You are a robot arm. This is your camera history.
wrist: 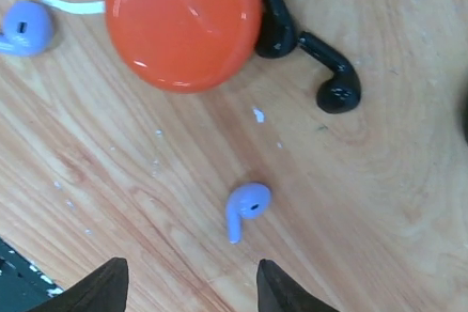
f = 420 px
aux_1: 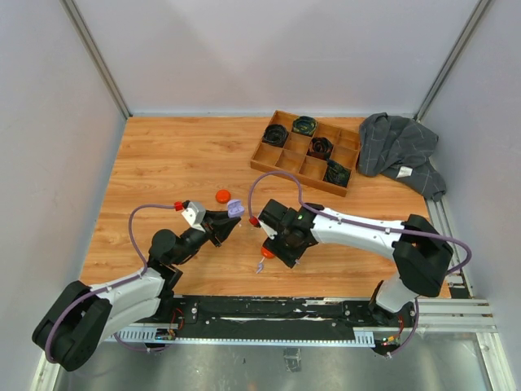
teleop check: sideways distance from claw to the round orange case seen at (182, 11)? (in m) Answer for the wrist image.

left by 0.002 m

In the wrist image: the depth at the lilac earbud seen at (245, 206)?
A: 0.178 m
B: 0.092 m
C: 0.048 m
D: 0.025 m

A: 0.178 m

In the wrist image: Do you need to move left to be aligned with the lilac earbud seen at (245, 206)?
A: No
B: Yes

A: No

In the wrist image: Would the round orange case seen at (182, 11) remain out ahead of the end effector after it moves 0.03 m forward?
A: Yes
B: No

A: Yes

